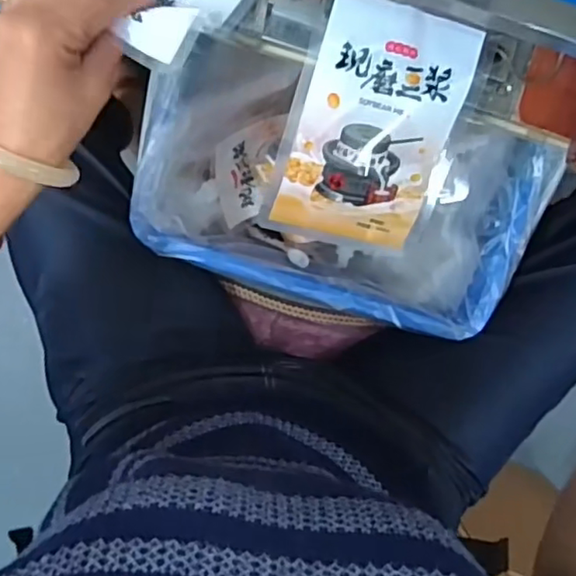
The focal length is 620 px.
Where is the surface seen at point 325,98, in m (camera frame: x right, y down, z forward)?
(0.023, -0.115, 0.363)

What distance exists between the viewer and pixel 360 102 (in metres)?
0.363

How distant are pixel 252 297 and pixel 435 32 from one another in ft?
1.225

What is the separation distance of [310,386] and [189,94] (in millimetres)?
281

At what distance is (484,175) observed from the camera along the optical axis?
1.958 ft

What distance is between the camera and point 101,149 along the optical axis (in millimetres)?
666

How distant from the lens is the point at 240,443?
426 mm

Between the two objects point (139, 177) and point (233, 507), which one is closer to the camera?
point (233, 507)

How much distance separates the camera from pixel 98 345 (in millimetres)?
586

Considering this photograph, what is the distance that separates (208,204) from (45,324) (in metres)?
0.192

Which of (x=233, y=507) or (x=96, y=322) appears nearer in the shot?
(x=233, y=507)

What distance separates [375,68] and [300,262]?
11.29 inches

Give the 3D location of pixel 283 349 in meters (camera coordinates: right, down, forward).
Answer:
(-0.004, 0.064, 0.668)

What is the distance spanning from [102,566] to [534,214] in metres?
0.481

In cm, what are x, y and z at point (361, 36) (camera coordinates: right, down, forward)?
(4.4, -15.0, 35.4)

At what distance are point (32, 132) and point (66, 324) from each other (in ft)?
0.922

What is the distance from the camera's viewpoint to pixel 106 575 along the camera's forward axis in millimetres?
245

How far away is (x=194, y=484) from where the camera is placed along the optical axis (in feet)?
0.940

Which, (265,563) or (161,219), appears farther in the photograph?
(161,219)

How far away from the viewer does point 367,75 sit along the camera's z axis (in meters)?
0.359

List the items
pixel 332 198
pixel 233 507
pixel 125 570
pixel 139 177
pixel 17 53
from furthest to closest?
pixel 139 177
pixel 332 198
pixel 17 53
pixel 233 507
pixel 125 570

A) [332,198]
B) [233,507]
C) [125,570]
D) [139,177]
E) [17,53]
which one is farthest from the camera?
[139,177]

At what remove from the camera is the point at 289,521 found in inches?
11.13
